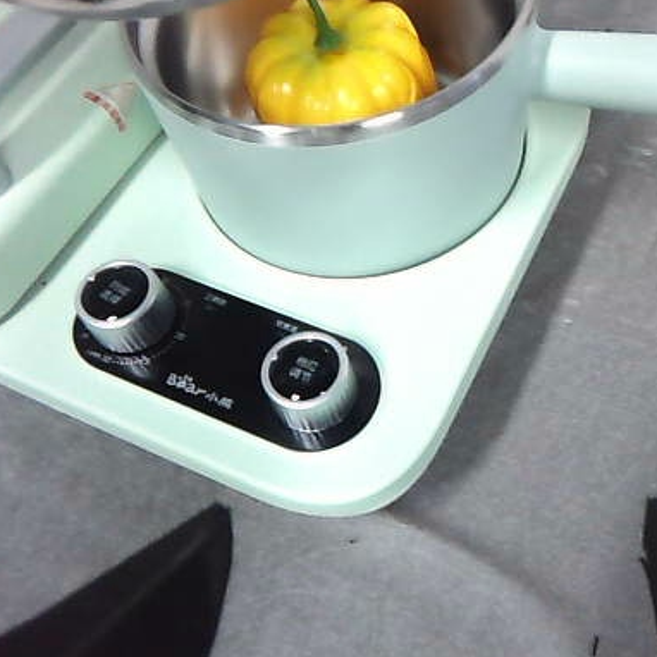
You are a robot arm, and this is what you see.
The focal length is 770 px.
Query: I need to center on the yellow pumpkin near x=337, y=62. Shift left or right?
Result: Left.
